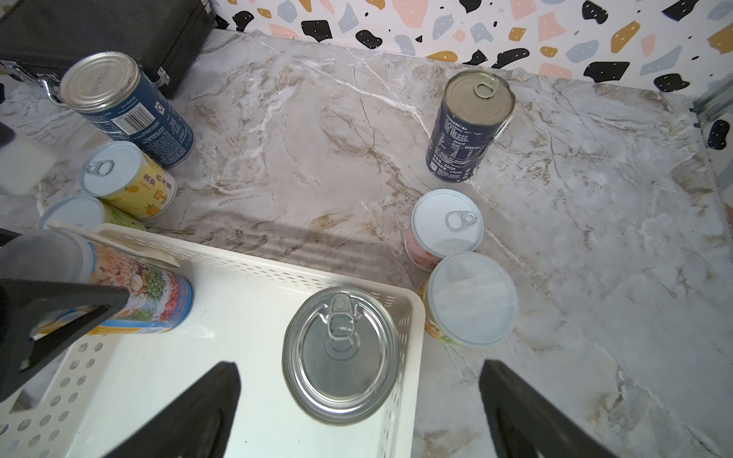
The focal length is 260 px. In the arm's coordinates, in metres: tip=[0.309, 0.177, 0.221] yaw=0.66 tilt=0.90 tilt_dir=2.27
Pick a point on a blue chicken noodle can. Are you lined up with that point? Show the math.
Blue chicken noodle can: pixel (341, 353)
Going straight down, the gripper lands at: (370, 365)
Error right in the image: about -0.021 m
Error up in the image: about 0.007 m
Image right, in the arm's axes = (cos(yaw), sin(yaw)) = (cos(0.66), sin(0.66)) = (0.790, 0.613)
Image up, in the arm's axes = (-sin(yaw), cos(yaw)) = (-0.613, 0.790)
Move = error right * image right + error up * image up = -0.021 * (0.790, 0.613) + 0.007 * (-0.613, 0.790) = (-0.021, -0.007) m
Target = tip + move = (0.309, 0.177) + (-0.021, -0.007) = (0.288, 0.170) m
Length of the move = sqrt((-0.021)^2 + (-0.007)^2) = 0.022 m
Lined up (within 0.02 m)? 0.022 >= 0.02, so no
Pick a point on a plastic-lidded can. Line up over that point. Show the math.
Plastic-lidded can: pixel (467, 297)
Going straight down, the gripper lands at: (370, 365)
Error right in the image: about 0.083 m
Error up in the image: about 0.048 m
Image right, in the arm's axes = (cos(yaw), sin(yaw)) = (cos(0.66), sin(0.66)) = (0.790, 0.613)
Image up, in the arm's axes = (-sin(yaw), cos(yaw)) = (-0.613, 0.790)
Move = error right * image right + error up * image up = 0.083 * (0.790, 0.613) + 0.048 * (-0.613, 0.790) = (0.036, 0.089) m
Target = tip + move = (0.309, 0.177) + (0.036, 0.089) = (0.345, 0.266) m
Length of the move = sqrt(0.036^2 + 0.089^2) = 0.096 m
Lined up already (within 0.02 m)? 0.096 >= 0.02, so no
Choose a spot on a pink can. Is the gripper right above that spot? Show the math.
Pink can: pixel (439, 229)
Going straight down, the gripper lands at: (370, 365)
Error right in the image: about 0.073 m
Error up in the image: about 0.118 m
Image right, in the arm's axes = (cos(yaw), sin(yaw)) = (cos(0.66), sin(0.66)) = (0.790, 0.613)
Image up, in the arm's axes = (-sin(yaw), cos(yaw)) = (-0.613, 0.790)
Move = error right * image right + error up * image up = 0.073 * (0.790, 0.613) + 0.118 * (-0.613, 0.790) = (-0.015, 0.138) m
Target = tip + move = (0.309, 0.177) + (-0.015, 0.138) = (0.294, 0.315) m
Length of the move = sqrt((-0.015)^2 + 0.138^2) = 0.139 m
Lined up (within 0.02 m)? 0.139 >= 0.02, so no
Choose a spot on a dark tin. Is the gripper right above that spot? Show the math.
Dark tin: pixel (467, 122)
Going straight down, the gripper lands at: (370, 365)
Error right in the image: about 0.103 m
Error up in the image: about 0.210 m
Image right, in the arm's axes = (cos(yaw), sin(yaw)) = (cos(0.66), sin(0.66)) = (0.790, 0.613)
Image up, in the arm's axes = (-sin(yaw), cos(yaw)) = (-0.613, 0.790)
Move = error right * image right + error up * image up = 0.103 * (0.790, 0.613) + 0.210 * (-0.613, 0.790) = (-0.047, 0.229) m
Target = tip + move = (0.309, 0.177) + (-0.047, 0.229) = (0.262, 0.406) m
Length of the move = sqrt((-0.047)^2 + 0.229^2) = 0.234 m
Lined up (within 0.02 m)? 0.234 >= 0.02, so no
